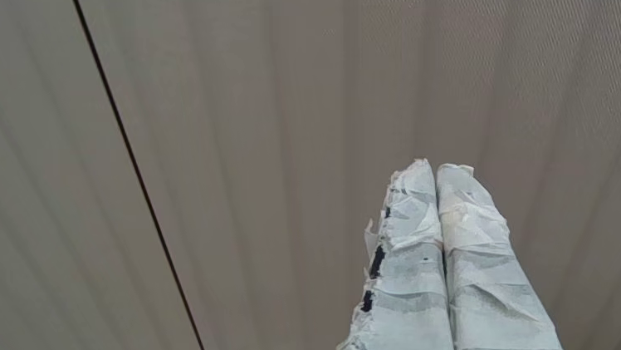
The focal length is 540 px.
Q: Camera-to-pixel (154, 70) range?
A: Approx. 0.359 m
Q: How big is the depth gap between pixel (290, 347) and pixel (295, 159)?
A: Approx. 0.151 m
Q: In this image, is pixel (607, 86) over 0.2 m away from the camera? Yes or no?
A: Yes
Q: Seen from the camera, which is farther off, pixel (481, 15) or pixel (206, 179)?
A: Pixel (206, 179)
